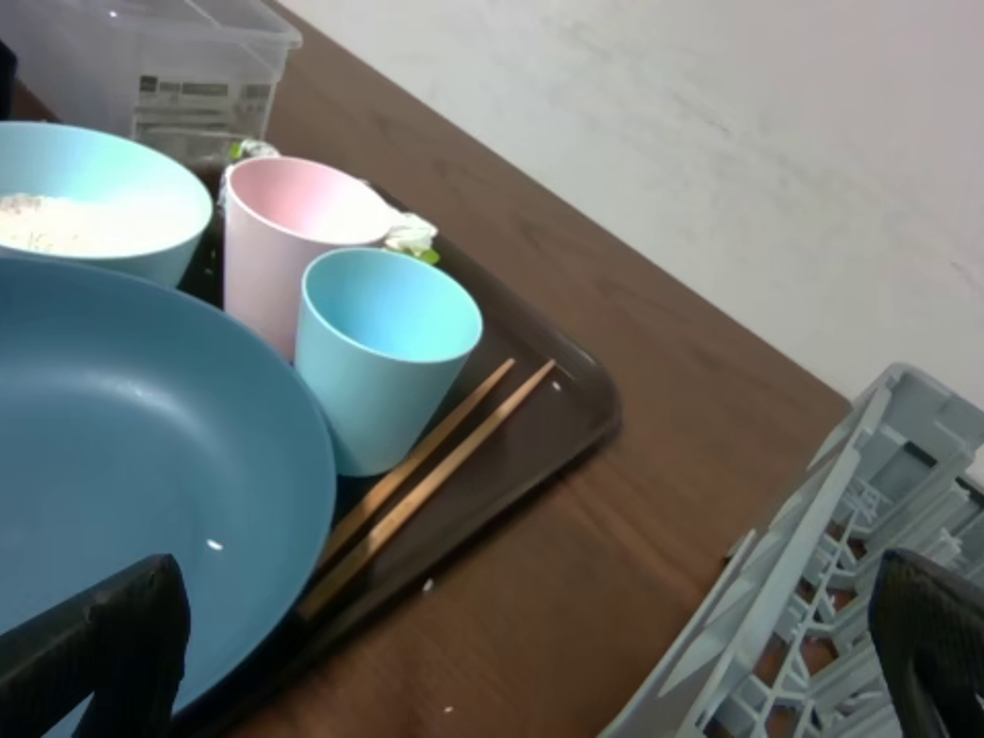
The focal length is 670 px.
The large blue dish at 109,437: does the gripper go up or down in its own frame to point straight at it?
down
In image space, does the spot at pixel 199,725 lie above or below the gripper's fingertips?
below
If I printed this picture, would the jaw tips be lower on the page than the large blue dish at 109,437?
yes
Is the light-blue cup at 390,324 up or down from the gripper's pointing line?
down
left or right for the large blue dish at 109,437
left
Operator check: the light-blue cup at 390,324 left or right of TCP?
left
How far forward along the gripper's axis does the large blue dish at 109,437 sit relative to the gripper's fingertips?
about 16 centimetres
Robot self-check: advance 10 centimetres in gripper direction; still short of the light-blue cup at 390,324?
yes
